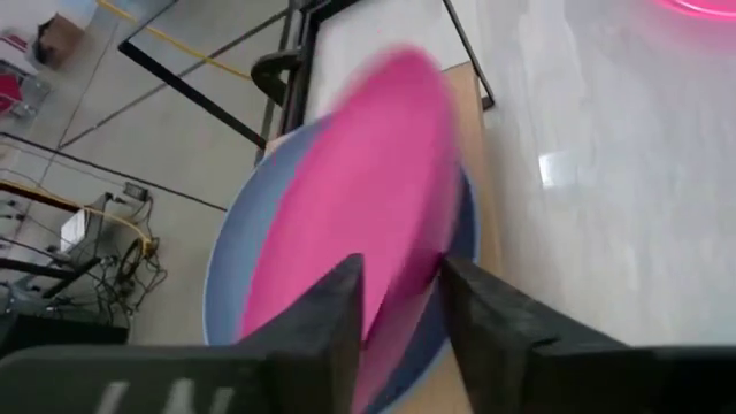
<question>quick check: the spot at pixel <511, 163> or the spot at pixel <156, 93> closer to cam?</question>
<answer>spot at pixel <511, 163></answer>
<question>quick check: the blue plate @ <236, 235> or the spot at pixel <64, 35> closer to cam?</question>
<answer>blue plate @ <236, 235></answer>
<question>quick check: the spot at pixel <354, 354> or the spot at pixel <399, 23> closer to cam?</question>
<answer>spot at pixel <354, 354></answer>
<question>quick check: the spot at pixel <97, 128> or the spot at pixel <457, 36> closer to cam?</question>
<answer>spot at pixel <457, 36></answer>
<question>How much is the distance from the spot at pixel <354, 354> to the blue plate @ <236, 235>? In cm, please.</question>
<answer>19.7</answer>
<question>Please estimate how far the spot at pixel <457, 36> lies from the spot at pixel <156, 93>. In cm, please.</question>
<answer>317.0</answer>
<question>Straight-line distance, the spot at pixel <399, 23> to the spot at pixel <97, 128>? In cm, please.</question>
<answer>389.7</answer>
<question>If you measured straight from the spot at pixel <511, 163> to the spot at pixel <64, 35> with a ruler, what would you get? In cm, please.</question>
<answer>646.4</answer>
